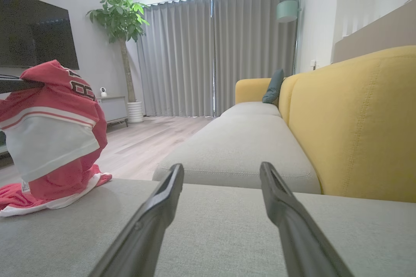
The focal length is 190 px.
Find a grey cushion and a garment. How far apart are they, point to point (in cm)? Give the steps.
Grey cushion: at (219, 231), depth ≈ 28.5 cm
Garment: at (51, 134), depth ≈ 31.3 cm
Offset in the image plane ≈ 32.1 cm
Depth offset = 31.3 - 28.5 = 2.8 cm
Total distance = √(offset in the image plane² + depth offset²) = √(32.1² + 2.8²) = 32.2 cm
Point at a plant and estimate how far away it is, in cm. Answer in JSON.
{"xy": [120, 23], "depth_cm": 286.8}
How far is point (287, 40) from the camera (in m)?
3.22
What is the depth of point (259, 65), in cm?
344.4
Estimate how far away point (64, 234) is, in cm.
29.3
